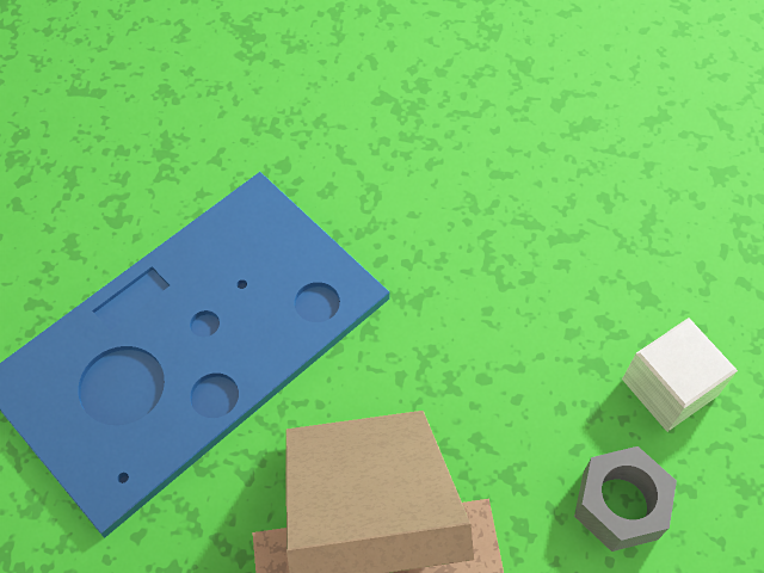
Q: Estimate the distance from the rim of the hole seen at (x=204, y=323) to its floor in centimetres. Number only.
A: 0.5
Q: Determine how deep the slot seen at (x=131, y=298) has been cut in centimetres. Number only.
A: 0.3
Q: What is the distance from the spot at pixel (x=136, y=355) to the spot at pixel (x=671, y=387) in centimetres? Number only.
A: 25.5
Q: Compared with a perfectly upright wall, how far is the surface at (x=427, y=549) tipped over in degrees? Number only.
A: 49
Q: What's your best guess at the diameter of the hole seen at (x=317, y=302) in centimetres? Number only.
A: 2.3
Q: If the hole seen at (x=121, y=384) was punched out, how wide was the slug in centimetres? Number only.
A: 4.1
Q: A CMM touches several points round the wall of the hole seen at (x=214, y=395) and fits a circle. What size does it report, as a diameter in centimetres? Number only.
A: 2.3
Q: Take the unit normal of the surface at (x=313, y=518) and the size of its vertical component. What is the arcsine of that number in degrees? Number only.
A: 41
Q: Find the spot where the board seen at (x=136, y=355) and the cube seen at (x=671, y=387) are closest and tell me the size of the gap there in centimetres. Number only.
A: 12.2
